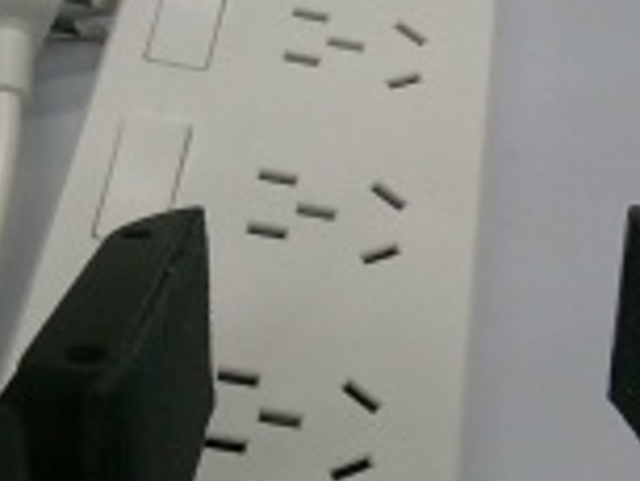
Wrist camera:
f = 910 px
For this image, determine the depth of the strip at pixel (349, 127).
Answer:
Approx. 19.8cm.
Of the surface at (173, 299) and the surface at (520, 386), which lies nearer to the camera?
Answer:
The surface at (173, 299).
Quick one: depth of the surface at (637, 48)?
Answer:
Approx. 24.9cm.
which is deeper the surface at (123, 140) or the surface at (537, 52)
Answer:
The surface at (537, 52).
